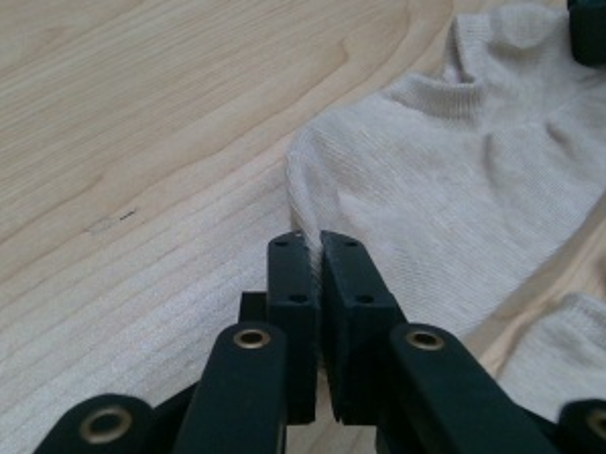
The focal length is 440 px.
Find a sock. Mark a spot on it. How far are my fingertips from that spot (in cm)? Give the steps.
Where the fingertips would meet: at (306, 274), depth ≈ 11.4 cm
Sock: at (458, 169), depth ≈ 15.5 cm
Ahead = object depth - fingertip depth = 15.5 - 11.4 = 4.1 cm
Right of the fingertips ≈ 5.7 cm
Down from the fingertips ≈ -3.4 cm
Distance = √(ahead² + right² + down²) = √(4.1² + 5.7² + (-3.4)²) = 7.8 cm
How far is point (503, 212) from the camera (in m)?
0.143
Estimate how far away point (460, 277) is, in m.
0.123
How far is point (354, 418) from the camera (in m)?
0.079
